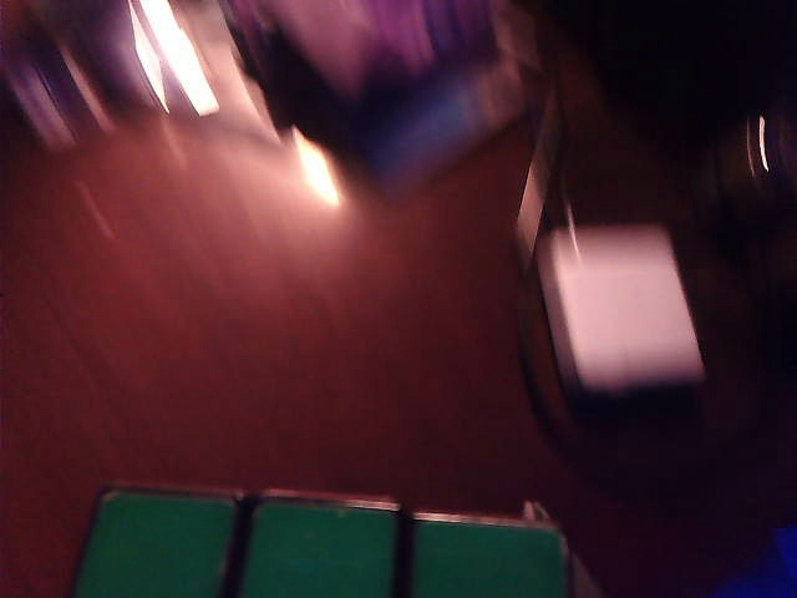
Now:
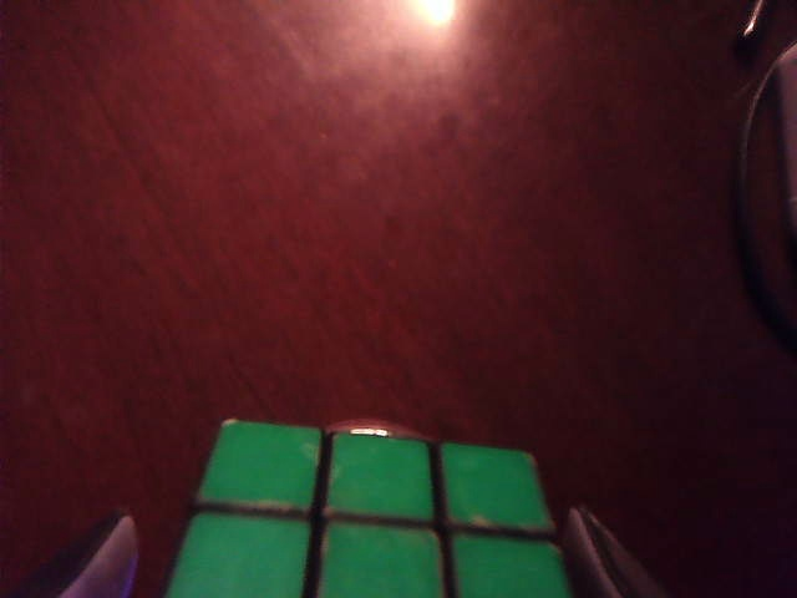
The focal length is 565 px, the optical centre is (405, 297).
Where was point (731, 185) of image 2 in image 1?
[519, 361]
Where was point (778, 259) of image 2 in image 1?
[555, 409]
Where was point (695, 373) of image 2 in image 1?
[510, 496]
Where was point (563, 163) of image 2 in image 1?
[408, 355]
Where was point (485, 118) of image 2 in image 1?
[352, 328]
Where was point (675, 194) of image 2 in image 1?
[484, 371]
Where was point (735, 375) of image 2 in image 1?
[536, 495]
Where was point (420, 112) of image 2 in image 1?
[306, 327]
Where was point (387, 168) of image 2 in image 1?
[285, 369]
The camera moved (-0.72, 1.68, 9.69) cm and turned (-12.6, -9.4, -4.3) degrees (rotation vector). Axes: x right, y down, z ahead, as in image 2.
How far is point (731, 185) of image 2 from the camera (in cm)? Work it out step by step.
Same point in image 1: (519, 361)
Lens distortion: small
Corrected for the turn = (519, 361) rotated by (12.6, 9.4, 4.3) degrees = (619, 249)
Parallax in x = 619 − 731 = -112 px
Pixels from centre = 619 − 405 = 214 px
Depth = (focal length × move right − pixels from centre × move ahead) ÷ parallax = (565 × (-0.72) − 214 × 9.69) ÷ (-112) = (-406.8 − 2073.66) ÷ (-112) = -2480.46 ÷ (-112) = 22.1 cm
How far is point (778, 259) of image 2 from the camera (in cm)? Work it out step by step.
Same point in image 1: (555, 409)
Lens distortion: small
Corrected for the turn = (555, 409) rotated by (12.6, 9.4, 4.3) degrees = (651, 301)
Parallax in x = 651 − 778 = -127 px
Pixels from centre = 651 − 405 = 246 px
Depth = (focal length × move right − pixels from centre × move ahead) ÷ parallax = (565 × (-0.72) − 246 × 9.69) ÷ (-127) = (-406.8 − 2383.74) ÷ (-127) = -2790.54 ÷ (-127) = 22.0 cm
